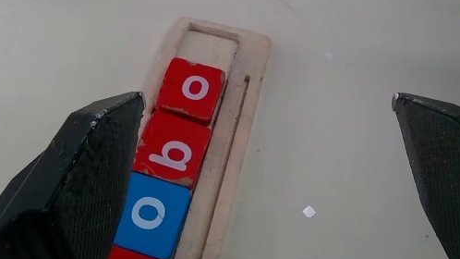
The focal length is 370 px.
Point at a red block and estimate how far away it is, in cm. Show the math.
Position in the image: (174, 142)
Endpoints: (162, 178), (181, 118)
Size in the image = √((181 - 162)² + (178 - 118)²) = 63 px
Actual size ≈ 3.0 cm
Distance = focal length × actual size / size in the image = 370 × 3.0 / 63 = 17.6 cm
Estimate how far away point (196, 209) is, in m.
0.161
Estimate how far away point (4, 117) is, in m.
0.181
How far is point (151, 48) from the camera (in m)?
0.212
